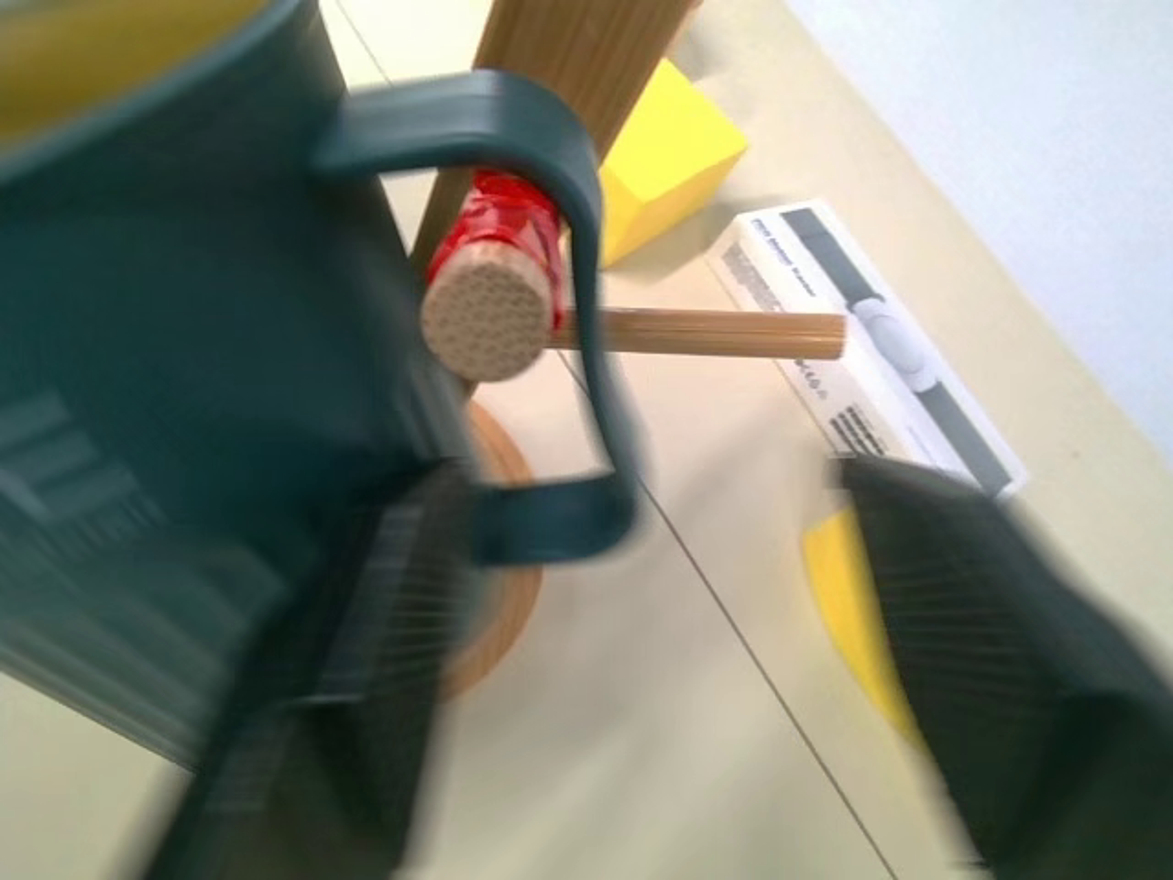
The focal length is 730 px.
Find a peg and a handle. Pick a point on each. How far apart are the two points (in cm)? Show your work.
Peg: pixel (486, 318), depth: about 6.4 cm
Handle: pixel (552, 184), depth: about 7.1 cm
Difference across the image: about 1.6 cm
Depth difference = 7.1 - 6.4 = 0.7 cm
Distance = sqrt(difference across the image^2 + depth difference^2) = sqrt(1.6^2 + 0.7^2) = 1.7 cm
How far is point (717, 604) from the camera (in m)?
0.291
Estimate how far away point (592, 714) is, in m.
0.248
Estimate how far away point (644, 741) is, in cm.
25.1
